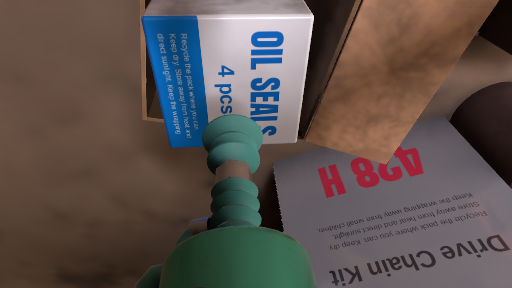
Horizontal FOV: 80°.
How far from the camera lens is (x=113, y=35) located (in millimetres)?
256

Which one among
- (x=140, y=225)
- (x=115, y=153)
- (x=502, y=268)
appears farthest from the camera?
(x=140, y=225)

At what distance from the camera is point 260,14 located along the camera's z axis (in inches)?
5.16

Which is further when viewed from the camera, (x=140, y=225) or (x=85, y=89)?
(x=140, y=225)

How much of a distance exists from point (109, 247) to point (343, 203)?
36.5cm

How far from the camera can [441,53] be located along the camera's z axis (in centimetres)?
16.3

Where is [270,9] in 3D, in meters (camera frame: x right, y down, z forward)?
(0.007, -0.060, 0.136)

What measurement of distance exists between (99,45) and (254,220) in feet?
0.791

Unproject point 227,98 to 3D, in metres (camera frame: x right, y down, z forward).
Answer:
(-0.015, -0.023, 0.156)

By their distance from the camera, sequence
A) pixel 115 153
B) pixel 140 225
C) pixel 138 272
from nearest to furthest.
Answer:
pixel 115 153 < pixel 140 225 < pixel 138 272

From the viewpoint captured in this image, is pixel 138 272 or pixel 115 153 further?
pixel 138 272

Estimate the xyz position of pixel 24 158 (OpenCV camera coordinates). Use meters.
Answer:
(-0.256, 0.016, 0.336)

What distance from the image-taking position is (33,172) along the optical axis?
1.149 ft

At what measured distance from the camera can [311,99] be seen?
202mm

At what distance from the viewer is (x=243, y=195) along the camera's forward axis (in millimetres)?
94

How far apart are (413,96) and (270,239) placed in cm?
15.1

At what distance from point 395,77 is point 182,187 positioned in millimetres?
290

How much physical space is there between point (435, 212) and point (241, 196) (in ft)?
0.785

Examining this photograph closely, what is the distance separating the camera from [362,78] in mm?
179

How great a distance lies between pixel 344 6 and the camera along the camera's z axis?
0.168 metres

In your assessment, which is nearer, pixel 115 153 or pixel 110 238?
pixel 115 153

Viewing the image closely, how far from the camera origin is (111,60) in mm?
270

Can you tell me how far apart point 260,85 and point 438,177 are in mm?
226
